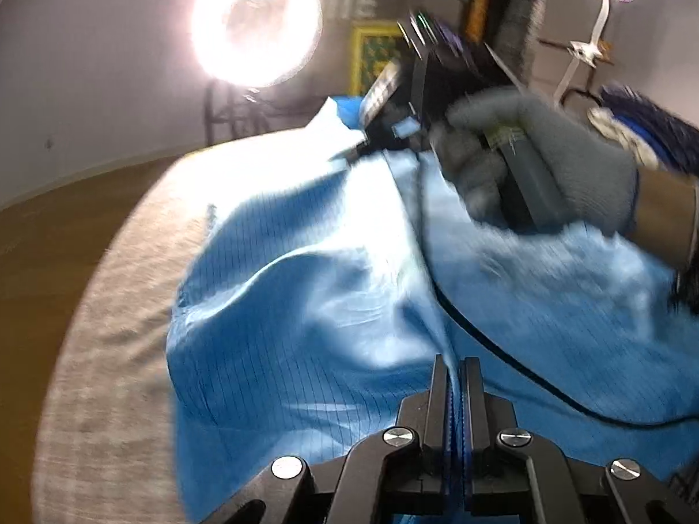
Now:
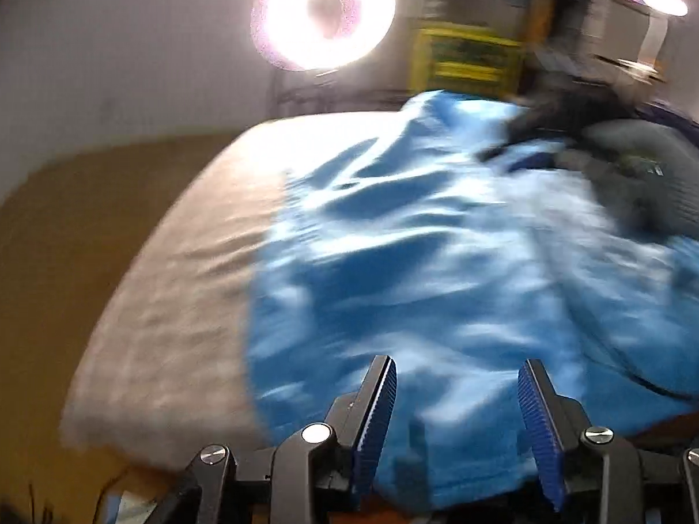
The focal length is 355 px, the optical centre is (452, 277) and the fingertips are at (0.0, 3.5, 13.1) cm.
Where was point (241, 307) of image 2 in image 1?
[164, 408]
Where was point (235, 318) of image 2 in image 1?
[161, 423]
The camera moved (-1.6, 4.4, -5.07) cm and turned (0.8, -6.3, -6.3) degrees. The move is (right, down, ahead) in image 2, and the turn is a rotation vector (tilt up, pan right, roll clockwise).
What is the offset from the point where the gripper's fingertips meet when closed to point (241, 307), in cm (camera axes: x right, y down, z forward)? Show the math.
Same point in image 1: (164, 408)
Lens distortion: too large to triangulate
Depth by eye: about 23.3 cm
Right of the camera: about -16.0 cm
Down from the camera: about 2.2 cm
From the fingertips = (right, down, depth) - fingertips = (-16.0, 2.2, 23.3) - (0.0, 3.5, 13.1) = (-16.0, -1.3, 10.2) cm
Is that point where the fingertips would close? no
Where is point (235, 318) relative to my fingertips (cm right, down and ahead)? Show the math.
Same point in image 1: (161, 423)
Lens distortion: too large to triangulate
Depth by eye: about 22.4 cm
Right of the camera: about -15.9 cm
Down from the camera: about 3.0 cm
From the fingertips = (right, down, depth) - fingertips = (-15.9, 3.0, 22.4) - (0.0, 3.5, 13.1) = (-15.9, -0.5, 9.3) cm
Is that point where the fingertips would close? no
